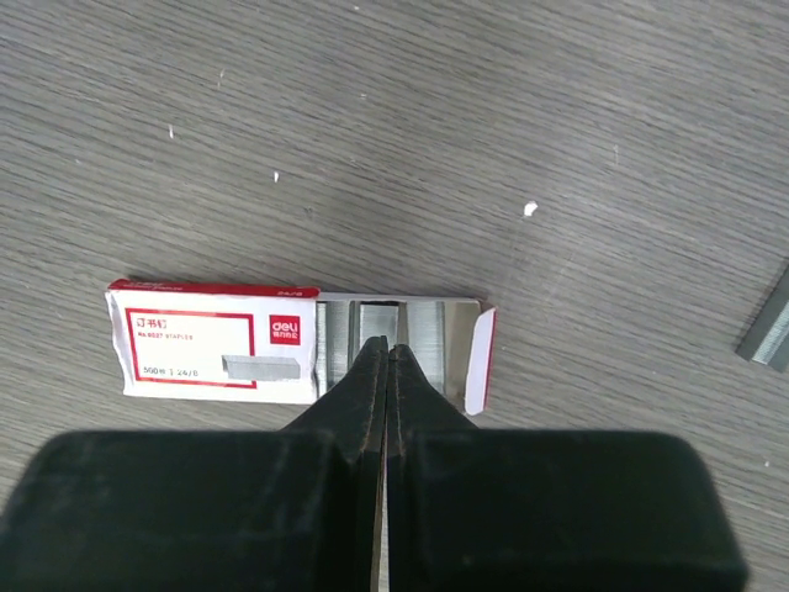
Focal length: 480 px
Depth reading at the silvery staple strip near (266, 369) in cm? 16.0
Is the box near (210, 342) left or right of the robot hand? left
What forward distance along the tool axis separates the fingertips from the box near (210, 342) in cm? 0.7
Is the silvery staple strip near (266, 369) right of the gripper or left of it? left
